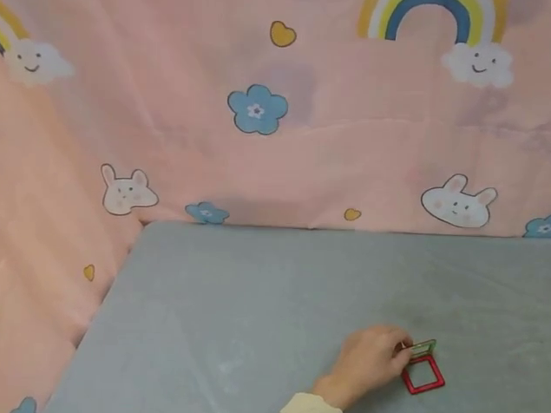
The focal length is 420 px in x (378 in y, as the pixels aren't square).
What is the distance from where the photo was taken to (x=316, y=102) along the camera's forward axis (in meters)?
0.639

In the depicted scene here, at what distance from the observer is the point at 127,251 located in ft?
2.776

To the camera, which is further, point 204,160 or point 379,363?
point 204,160

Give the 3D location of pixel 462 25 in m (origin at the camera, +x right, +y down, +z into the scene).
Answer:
(0.229, -0.246, 0.507)

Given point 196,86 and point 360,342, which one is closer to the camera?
point 360,342

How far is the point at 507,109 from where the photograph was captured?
57.2 cm

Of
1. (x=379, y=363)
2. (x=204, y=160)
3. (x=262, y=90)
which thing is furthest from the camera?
(x=204, y=160)

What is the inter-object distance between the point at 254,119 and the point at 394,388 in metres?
0.482

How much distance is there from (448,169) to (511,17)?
25.4cm

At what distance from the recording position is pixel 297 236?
82.7 centimetres

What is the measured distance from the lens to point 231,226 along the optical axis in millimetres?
874

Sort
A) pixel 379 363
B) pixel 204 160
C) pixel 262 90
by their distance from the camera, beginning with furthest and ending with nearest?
pixel 204 160 → pixel 262 90 → pixel 379 363

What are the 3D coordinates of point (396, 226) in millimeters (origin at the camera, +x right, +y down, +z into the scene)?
(226, 40, 761)

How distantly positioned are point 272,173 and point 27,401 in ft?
1.660

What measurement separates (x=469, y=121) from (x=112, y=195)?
626 mm

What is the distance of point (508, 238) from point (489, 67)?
350 mm

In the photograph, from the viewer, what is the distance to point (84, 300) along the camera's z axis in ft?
2.457

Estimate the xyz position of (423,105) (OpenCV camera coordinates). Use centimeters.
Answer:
(21.7, -16.5, 60.3)

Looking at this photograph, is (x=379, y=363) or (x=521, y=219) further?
(x=521, y=219)

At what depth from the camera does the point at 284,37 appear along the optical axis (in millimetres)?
571

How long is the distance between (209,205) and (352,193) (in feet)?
0.870

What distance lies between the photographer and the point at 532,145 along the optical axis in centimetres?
59.5

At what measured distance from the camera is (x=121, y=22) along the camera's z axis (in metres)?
0.619
